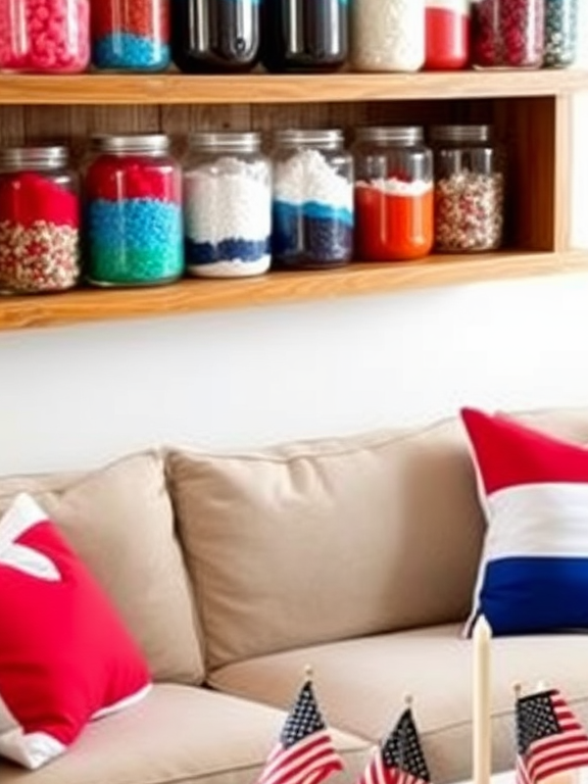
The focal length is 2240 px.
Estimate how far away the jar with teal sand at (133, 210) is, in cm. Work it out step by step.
Edge pixels: (131, 134), (135, 287)
True span ≈ 26.9 cm
Apparent span = √((135 - 131)² + (287 - 134)²) = 153 px
Depth = focal length × true span / apparent span = 2240 × 26.9 / 153 = 393.8 cm
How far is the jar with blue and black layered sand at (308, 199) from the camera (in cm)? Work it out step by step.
Edge pixels: (313, 129), (313, 269)
True span ≈ 26.1 cm
Apparent span = 269 - 129 = 140 px
Depth = focal length × true span / apparent span = 2240 × 26.1 / 140 = 417.6 cm
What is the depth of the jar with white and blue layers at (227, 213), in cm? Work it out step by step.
Edge pixels: (230, 129), (229, 279)
True span ≈ 27.1 cm
Apparent span = √((230 - 229)² + (279 - 129)²) = 150 px
Depth = focal length × true span / apparent span = 2240 × 27.1 / 150 = 404.7 cm
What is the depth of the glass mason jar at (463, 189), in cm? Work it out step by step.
Edge pixels: (466, 124), (470, 255)
True span ≈ 25.9 cm
Apparent span = √((470 - 466)² + (255 - 124)²) = 131 px
Depth = focal length × true span / apparent span = 2240 × 25.9 / 131 = 442.9 cm
